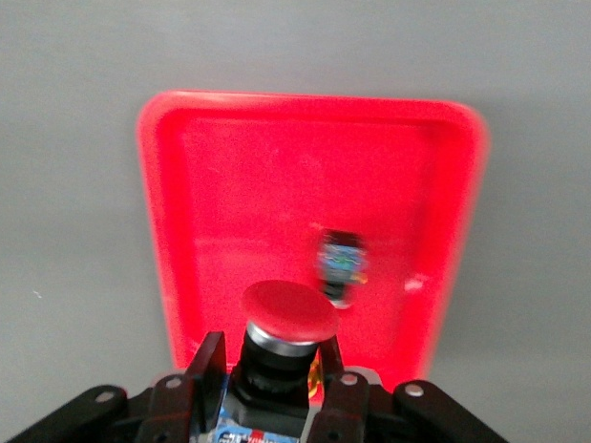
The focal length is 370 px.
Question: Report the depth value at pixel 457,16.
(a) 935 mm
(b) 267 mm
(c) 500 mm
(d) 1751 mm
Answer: (b) 267 mm

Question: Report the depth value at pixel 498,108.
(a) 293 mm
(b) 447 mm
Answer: (a) 293 mm

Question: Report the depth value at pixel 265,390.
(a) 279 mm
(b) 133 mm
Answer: (b) 133 mm

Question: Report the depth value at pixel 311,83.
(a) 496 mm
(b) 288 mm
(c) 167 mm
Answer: (b) 288 mm

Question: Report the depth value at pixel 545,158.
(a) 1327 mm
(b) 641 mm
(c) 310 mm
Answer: (c) 310 mm

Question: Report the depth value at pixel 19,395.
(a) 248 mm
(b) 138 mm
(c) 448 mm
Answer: (c) 448 mm

